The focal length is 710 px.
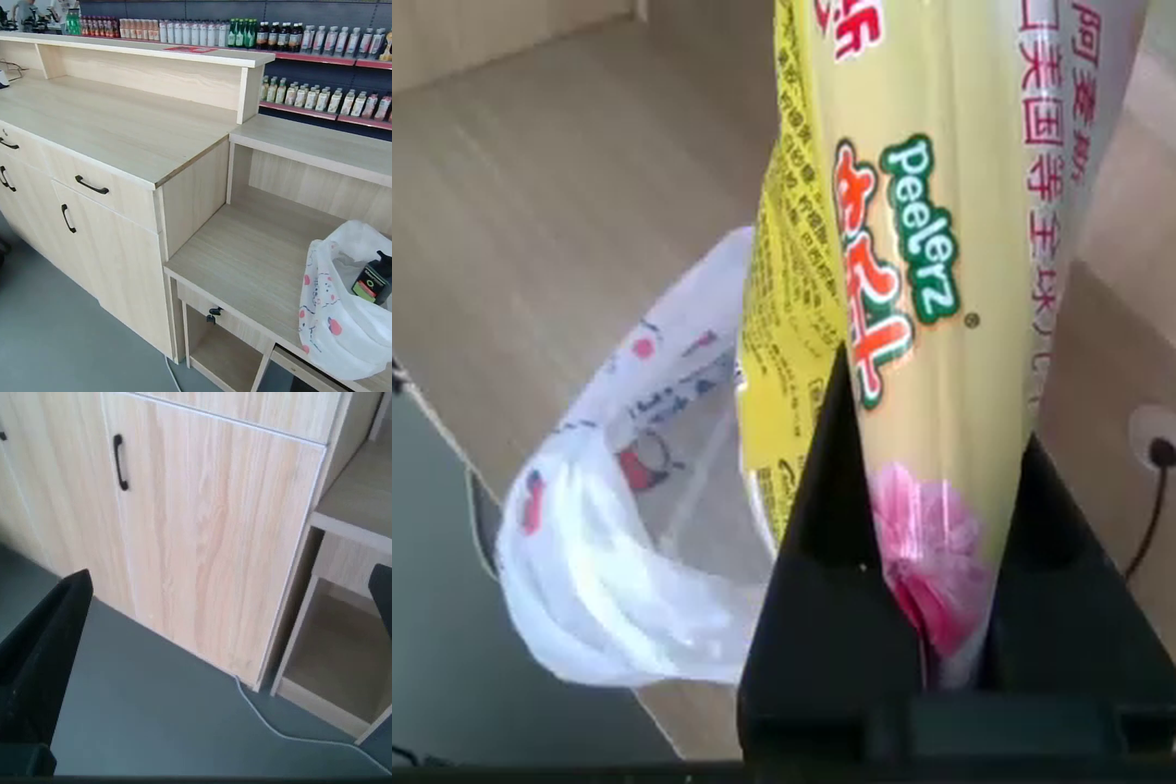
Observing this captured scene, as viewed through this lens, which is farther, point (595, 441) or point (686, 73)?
point (686, 73)

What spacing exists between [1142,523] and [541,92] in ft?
1.807

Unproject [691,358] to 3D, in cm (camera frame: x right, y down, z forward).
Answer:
(-5.2, -1.9, 41.2)

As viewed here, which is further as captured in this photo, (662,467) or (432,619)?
(432,619)

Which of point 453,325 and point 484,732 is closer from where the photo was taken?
point 453,325

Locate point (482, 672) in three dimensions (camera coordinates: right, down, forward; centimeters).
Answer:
(-40.9, 38.2, 100.1)

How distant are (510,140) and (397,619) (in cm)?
76.8

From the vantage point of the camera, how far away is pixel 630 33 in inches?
23.58

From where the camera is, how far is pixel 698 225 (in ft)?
1.710

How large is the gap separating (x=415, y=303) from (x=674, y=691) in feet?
0.963

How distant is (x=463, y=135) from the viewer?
1.769 ft

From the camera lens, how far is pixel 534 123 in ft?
1.804

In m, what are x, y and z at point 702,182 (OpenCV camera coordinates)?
(-0.061, -0.158, 0.540)

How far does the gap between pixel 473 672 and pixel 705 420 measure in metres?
0.737

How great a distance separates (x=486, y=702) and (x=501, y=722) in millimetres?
34

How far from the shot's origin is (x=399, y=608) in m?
1.026

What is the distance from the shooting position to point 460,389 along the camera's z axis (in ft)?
1.484

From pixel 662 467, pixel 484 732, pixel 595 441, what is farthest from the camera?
pixel 484 732

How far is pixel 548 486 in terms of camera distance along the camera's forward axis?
0.318 meters

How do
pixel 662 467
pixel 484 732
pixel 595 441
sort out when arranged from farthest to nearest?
1. pixel 484 732
2. pixel 662 467
3. pixel 595 441

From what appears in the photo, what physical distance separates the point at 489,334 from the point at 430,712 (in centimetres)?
74.1

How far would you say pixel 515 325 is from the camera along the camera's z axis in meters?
0.475

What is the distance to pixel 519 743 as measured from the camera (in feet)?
3.179
